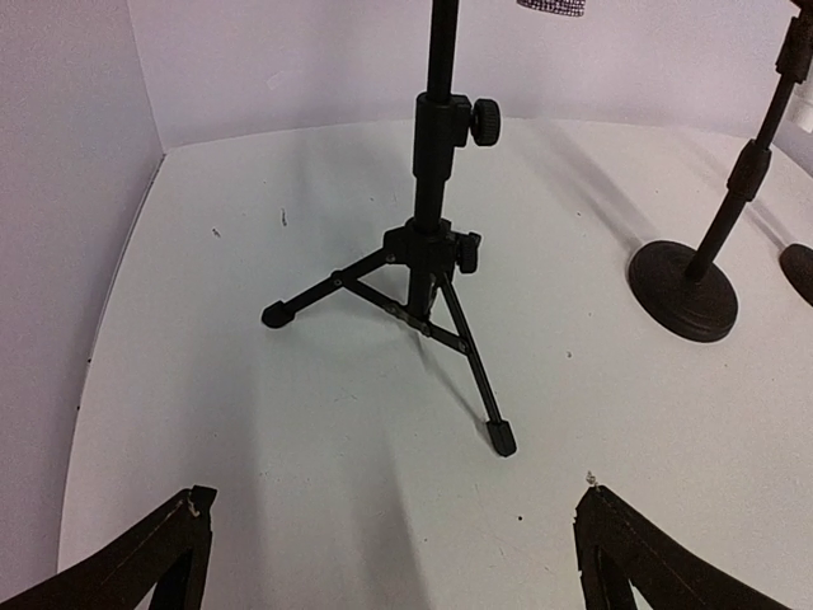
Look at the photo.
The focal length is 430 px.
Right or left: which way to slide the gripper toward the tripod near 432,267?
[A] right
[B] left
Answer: A
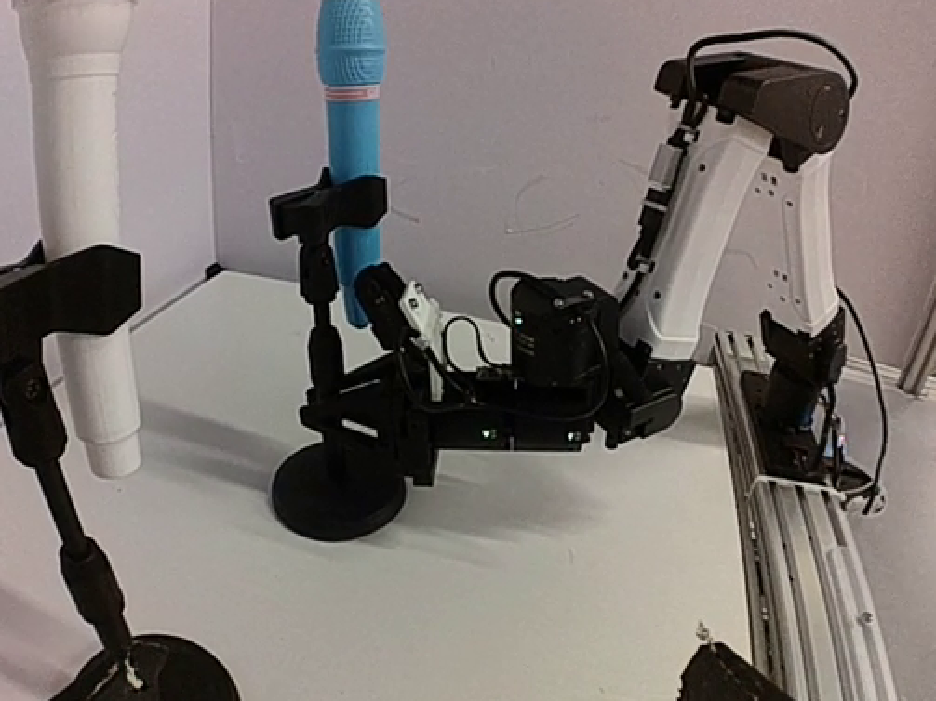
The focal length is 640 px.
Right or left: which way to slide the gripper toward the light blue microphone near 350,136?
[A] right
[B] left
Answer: B
